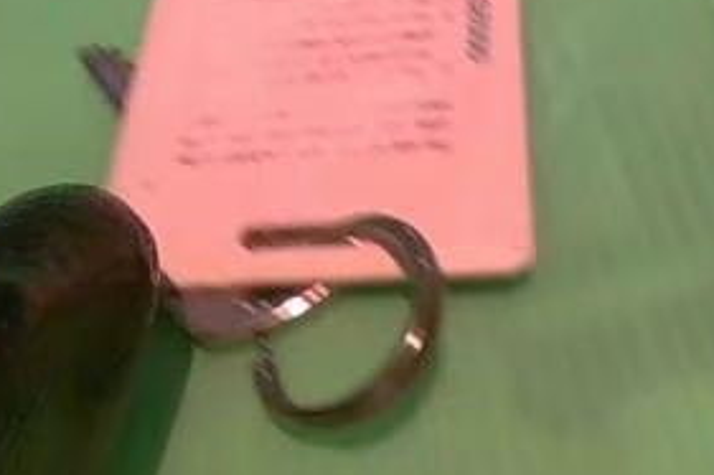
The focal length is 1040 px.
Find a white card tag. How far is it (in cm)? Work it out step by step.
Position in the image: (331, 74)
Edge pixels: (139, 68), (519, 45)
Apparent size = √((519 - 139)² + (68 - 45)²) = 381 px
Real size ≈ 5.2 cm
Distance = focal length × real size / apparent size = 1040 × 5.2 / 381 = 14.2 cm
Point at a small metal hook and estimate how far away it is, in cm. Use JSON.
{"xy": [392, 234], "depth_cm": 11.8}
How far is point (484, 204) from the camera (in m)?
0.12
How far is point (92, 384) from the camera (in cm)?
8.8
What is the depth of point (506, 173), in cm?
12.2
